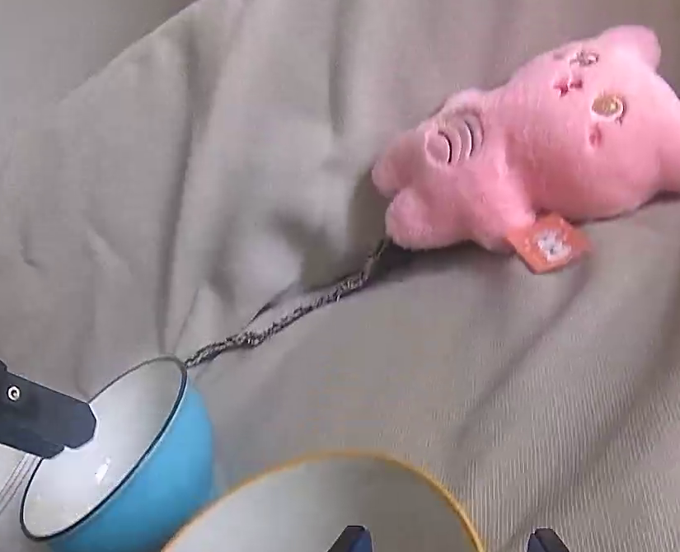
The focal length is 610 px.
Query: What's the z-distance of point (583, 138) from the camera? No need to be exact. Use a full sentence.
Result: In this image, the depth of point (583, 138) is roughly 37 centimetres.
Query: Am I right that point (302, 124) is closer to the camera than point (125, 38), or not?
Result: Yes
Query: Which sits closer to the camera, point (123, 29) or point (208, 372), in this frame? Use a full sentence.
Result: Of the two, point (123, 29) and point (208, 372), the one nearest the camera is point (208, 372).
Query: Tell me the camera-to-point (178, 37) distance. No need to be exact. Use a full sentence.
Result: In this image, the depth of point (178, 37) is roughly 49 centimetres.
